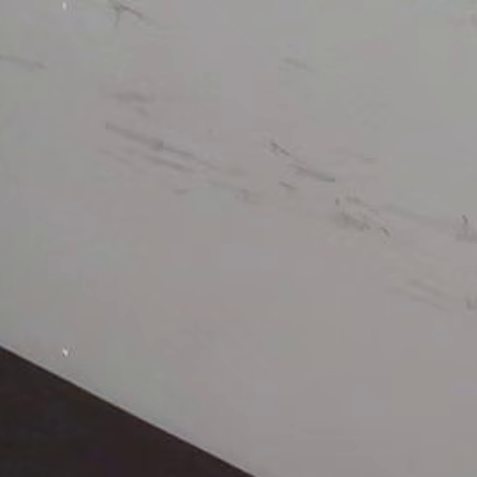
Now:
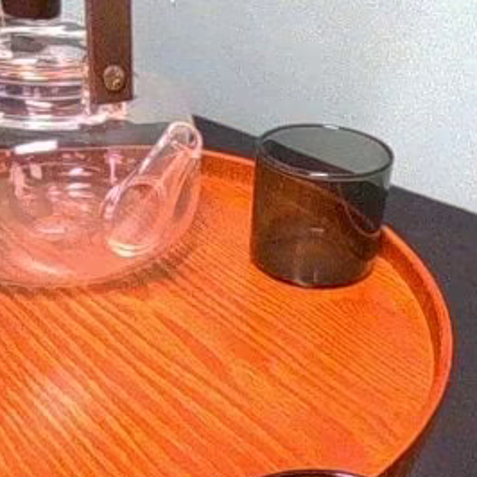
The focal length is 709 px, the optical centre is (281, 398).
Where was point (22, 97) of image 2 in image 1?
out of view
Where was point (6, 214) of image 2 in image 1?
out of view
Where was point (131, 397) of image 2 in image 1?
out of view
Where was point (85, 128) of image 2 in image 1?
out of view
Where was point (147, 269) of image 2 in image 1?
out of view
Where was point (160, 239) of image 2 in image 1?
out of view
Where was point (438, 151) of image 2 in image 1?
out of view
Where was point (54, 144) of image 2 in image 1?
out of view
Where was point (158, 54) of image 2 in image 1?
out of view
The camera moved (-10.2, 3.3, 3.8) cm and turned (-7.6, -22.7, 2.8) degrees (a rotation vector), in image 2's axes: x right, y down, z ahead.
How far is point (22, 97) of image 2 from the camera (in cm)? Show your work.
Match in image 1: out of view, so can't triangulate
Estimated depth ≈ 28.6 cm
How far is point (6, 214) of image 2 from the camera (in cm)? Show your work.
Match in image 1: out of view, so can't triangulate
Estimated depth ≈ 29.3 cm
